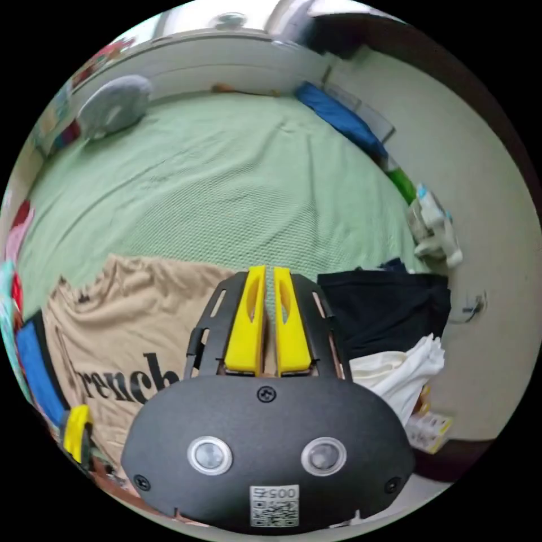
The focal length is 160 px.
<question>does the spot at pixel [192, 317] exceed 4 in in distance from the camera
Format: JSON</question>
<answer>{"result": true}</answer>
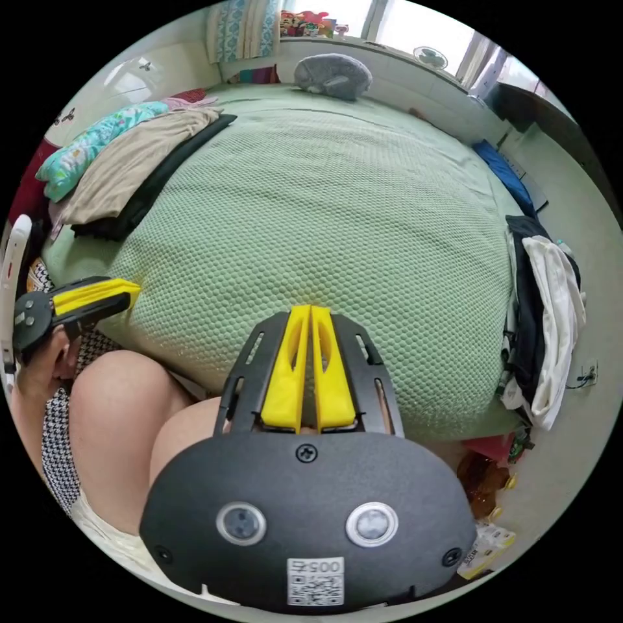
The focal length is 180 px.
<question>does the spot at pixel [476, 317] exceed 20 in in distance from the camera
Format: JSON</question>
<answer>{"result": false}</answer>
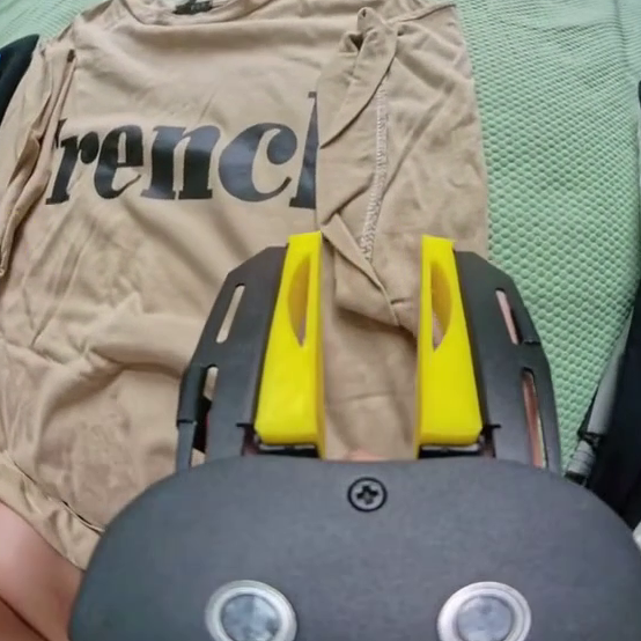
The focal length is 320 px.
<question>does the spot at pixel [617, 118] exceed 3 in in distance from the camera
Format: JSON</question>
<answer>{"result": true}</answer>
